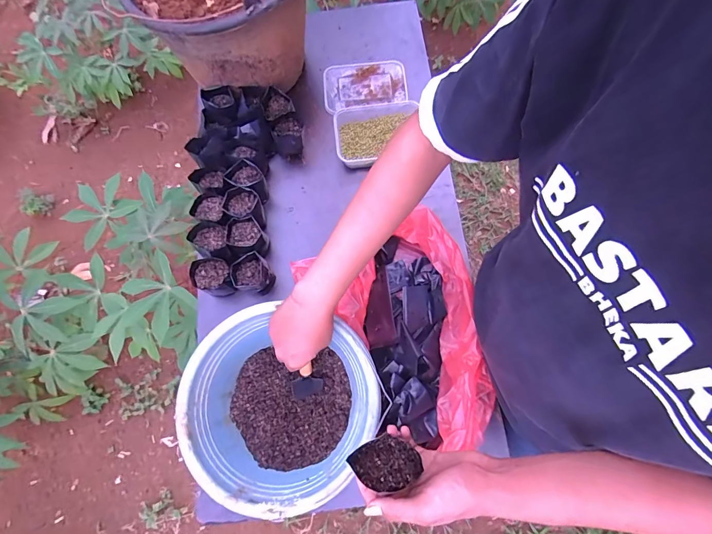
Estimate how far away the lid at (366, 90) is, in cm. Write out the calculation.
Edge pixels: (323, 91), (406, 78)
Real size ≈ 17.7 cm
Size in pixels = √((406 − 323)² + (91 − 78)²) = 84 px
Focal length ≈ 380 px
Distance from the camera = focal length × real size ÷ size in pixels = 380 × 17.7 ÷ 84 = 80.1 cm
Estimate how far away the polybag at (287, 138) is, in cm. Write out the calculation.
Edge pixels: (289, 115), (290, 161)
Real size ≈ 8.9 cm
Size in pixels = √((290 − 289)² + (161 − 115)²) = 46 px
Distance from the camera = focal length × real size ÷ size in pixels = 380 × 8.9 ÷ 46 = 73.5 cm
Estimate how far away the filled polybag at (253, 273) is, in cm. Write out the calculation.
Edge pixels: (231, 276), (275, 276)
Real size ≈ 7.8 cm
Size in pixels = 275 − 231 = 44 px
Distance from the camera = focal length × real size ÷ size in pixels = 380 × 7.8 ÷ 44 = 67.4 cm
